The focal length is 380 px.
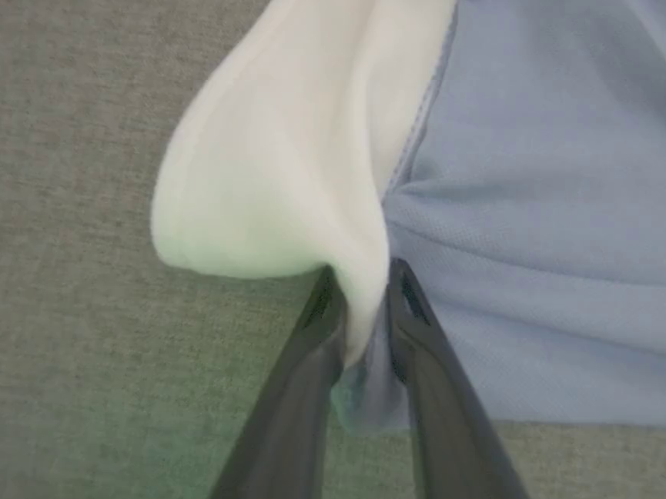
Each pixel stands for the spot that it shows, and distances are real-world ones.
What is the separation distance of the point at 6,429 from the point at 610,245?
170 mm

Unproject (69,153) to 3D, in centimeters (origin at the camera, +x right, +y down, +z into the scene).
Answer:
(-7.2, -2.6, 10.4)

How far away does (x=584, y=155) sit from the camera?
10.2cm

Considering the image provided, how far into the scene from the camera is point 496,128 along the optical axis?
104 millimetres

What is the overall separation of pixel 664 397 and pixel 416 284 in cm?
8.1

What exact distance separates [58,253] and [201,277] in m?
0.038

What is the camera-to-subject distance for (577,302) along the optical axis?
3.87 inches

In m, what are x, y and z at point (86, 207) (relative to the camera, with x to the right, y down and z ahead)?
(-0.066, -0.011, 0.102)

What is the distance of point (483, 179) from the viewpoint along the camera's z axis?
3.91 inches

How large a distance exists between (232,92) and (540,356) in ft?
0.353

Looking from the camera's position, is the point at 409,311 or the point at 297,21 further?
the point at 297,21

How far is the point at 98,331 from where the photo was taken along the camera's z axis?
0.330 ft

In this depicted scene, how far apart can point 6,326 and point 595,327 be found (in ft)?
0.517

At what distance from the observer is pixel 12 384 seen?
0.099 metres

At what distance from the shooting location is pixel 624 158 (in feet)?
0.340

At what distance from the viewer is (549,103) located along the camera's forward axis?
106 mm

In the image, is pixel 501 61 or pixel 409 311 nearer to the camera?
pixel 409 311

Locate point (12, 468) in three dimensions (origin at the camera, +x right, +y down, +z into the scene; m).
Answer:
(-0.083, 0.057, 0.097)

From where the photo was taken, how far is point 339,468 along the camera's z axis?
9.9 cm

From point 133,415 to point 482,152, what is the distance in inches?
4.58
